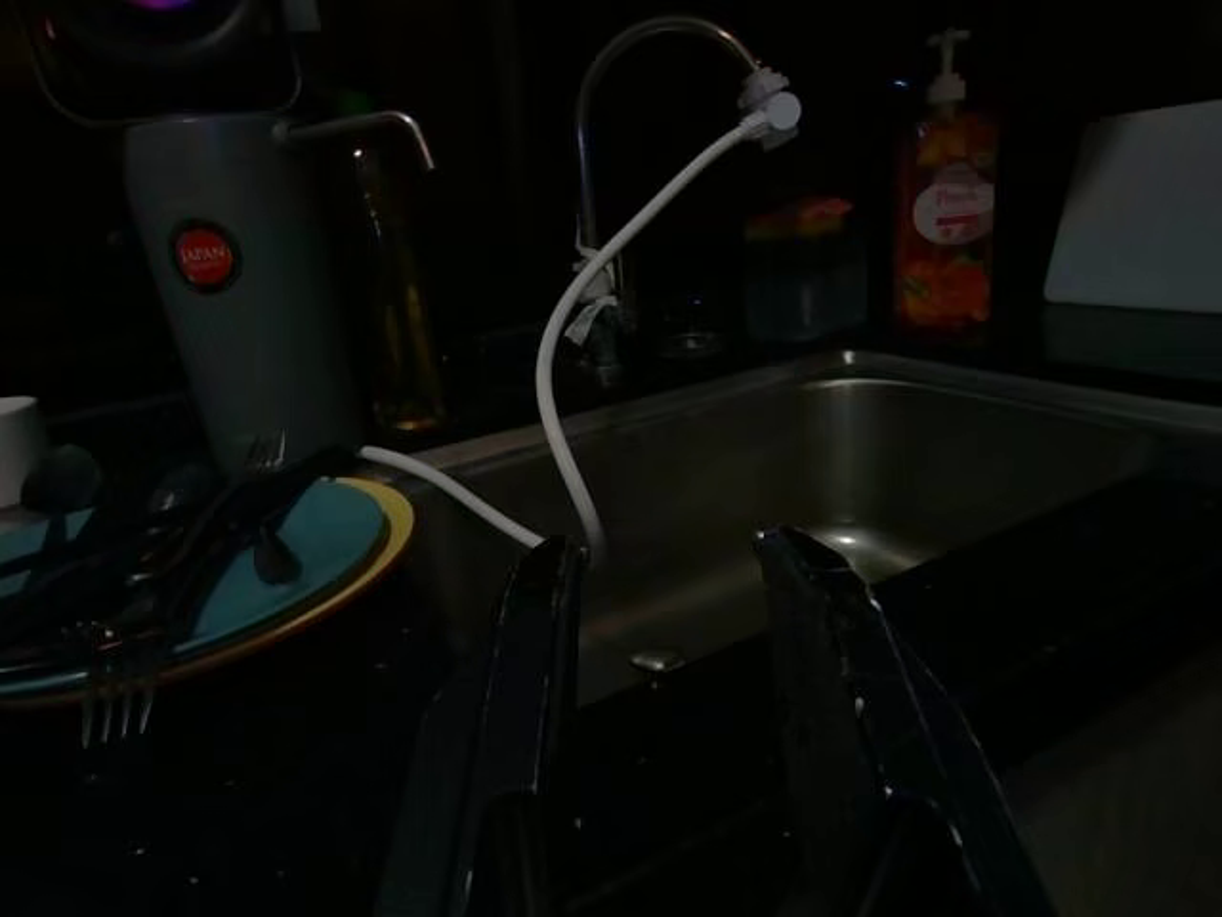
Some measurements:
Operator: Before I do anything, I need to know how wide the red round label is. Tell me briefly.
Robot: The red round label measures 3.8 centimeters across.
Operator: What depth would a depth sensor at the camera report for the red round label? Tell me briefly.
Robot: Measured from the camera, the red round label is 49.7 centimeters away.
